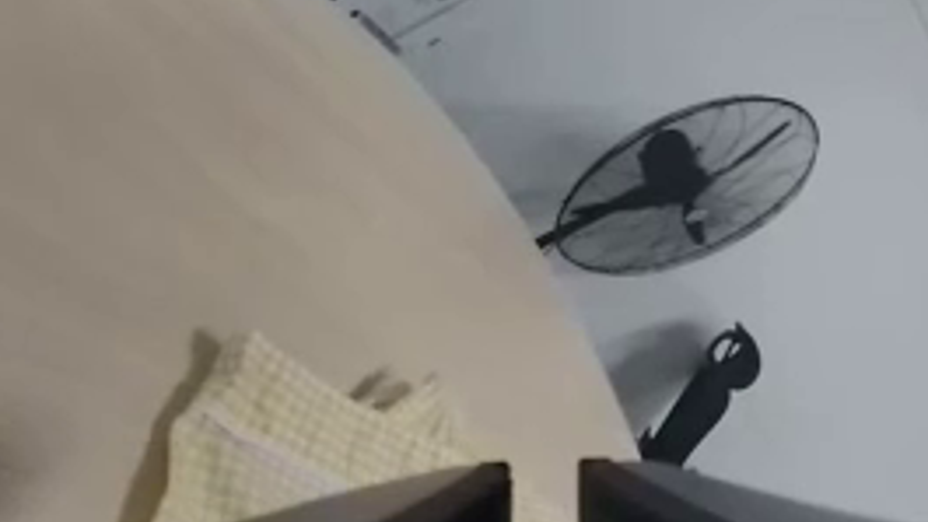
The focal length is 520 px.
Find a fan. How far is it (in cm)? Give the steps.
Location: (712, 169)
Edge pixels: (562, 247), (813, 122)
Span in pixels = √((813 - 562)² + (247 - 122)²) = 280 px
Actual span ≈ 76.4 cm
Distance from the camera = focal length × actual span / span in pixels = 520 × 76.4 / 280 = 141.9 cm
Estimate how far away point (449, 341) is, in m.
0.403
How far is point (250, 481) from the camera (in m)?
0.179
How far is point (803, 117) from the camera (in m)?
1.186
